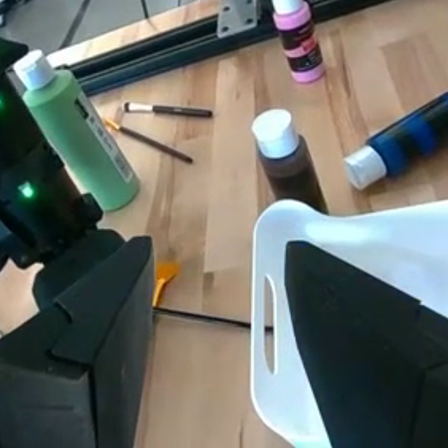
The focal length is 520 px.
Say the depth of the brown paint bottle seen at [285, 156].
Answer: 13.4 inches
